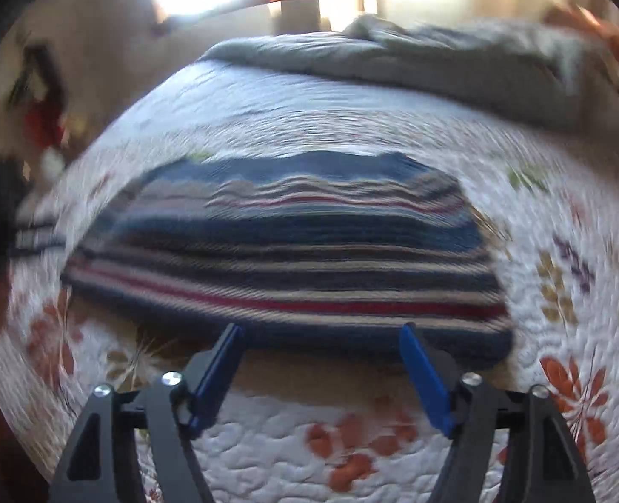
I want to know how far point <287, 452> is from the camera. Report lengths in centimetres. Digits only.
14.9

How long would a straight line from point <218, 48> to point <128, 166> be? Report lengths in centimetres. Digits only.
101.9

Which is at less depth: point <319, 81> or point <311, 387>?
point <311, 387>

